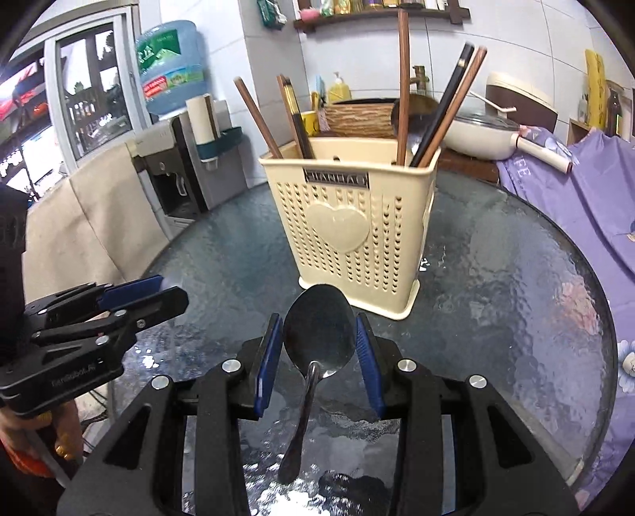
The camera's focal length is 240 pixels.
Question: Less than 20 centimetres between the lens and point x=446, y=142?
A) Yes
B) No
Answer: B

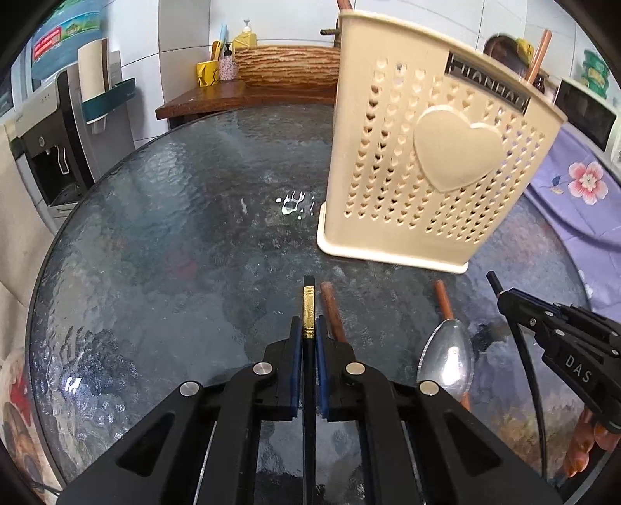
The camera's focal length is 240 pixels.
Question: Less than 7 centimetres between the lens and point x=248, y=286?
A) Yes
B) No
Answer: B

